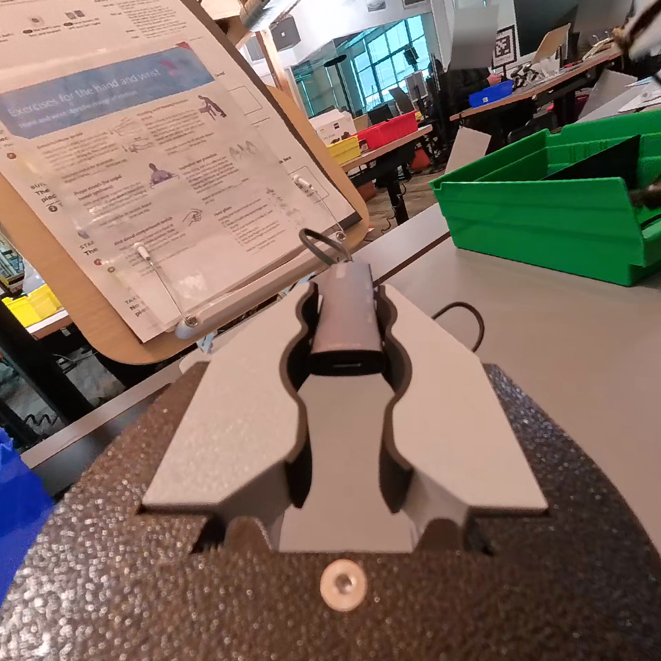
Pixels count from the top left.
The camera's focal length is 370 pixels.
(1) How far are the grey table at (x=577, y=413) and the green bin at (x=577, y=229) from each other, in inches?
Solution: 7.5
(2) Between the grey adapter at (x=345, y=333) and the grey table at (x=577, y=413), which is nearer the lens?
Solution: grey adapter
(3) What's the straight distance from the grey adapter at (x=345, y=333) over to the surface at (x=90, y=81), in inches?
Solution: 18.0
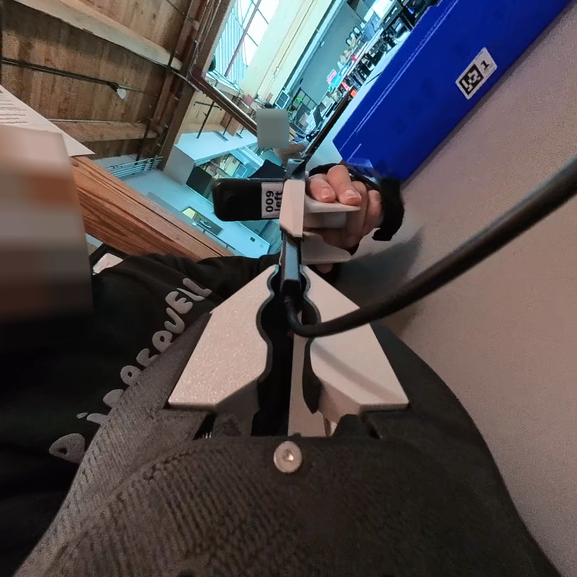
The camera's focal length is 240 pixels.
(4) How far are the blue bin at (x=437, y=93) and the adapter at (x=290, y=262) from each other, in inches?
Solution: 13.8
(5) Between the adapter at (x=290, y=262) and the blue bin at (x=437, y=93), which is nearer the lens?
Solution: adapter
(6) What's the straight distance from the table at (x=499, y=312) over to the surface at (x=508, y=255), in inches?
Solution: 1.8
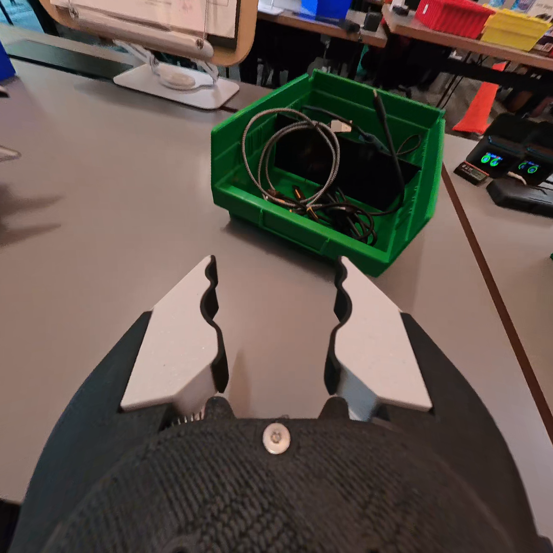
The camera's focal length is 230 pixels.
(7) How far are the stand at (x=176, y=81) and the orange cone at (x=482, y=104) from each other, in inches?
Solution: 128.1
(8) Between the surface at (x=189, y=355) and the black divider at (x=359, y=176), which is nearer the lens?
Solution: surface at (x=189, y=355)
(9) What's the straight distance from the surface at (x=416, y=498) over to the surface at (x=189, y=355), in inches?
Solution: 2.5
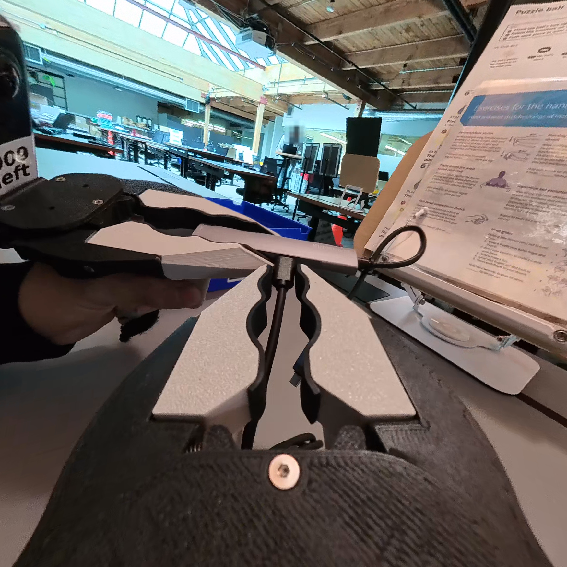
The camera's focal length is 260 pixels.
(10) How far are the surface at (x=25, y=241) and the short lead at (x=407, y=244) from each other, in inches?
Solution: 15.0
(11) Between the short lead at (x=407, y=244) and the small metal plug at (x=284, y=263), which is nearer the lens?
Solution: small metal plug
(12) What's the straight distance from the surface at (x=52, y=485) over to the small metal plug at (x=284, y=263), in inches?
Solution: 7.3
